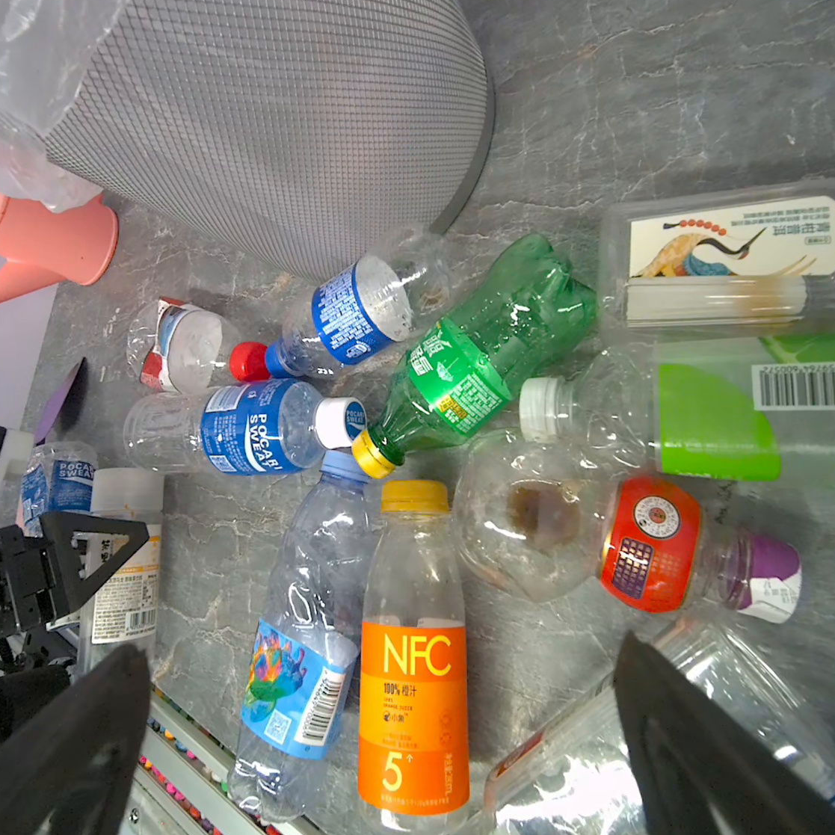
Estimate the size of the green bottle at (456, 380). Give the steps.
Real size ≈ 15.7 cm
Edges: (366, 471), (569, 268)
Size in pixels = √((569 - 366)² + (471 - 268)²) = 287 px
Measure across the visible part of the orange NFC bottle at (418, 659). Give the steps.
Real size ≈ 5.5 cm
Edges: (361, 659), (466, 659)
Size in pixels = 466 - 361 = 105 px
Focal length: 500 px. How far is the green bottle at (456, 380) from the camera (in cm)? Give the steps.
Depth = focal length · real size / size in pixels = 500 · 15.7 / 287 = 27.4 cm
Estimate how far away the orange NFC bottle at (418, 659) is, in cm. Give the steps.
Depth = focal length · real size / size in pixels = 500 · 5.5 / 105 = 26.2 cm
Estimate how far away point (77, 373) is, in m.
0.581
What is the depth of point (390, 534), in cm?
29.2
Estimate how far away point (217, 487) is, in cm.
43.6
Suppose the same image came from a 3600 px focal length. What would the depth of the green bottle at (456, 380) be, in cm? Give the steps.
Depth = focal length · real size / size in pixels = 3600 · 15.7 / 287 = 196.9 cm
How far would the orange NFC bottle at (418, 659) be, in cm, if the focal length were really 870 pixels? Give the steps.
Depth = focal length · real size / size in pixels = 870 · 5.5 / 105 = 45.6 cm
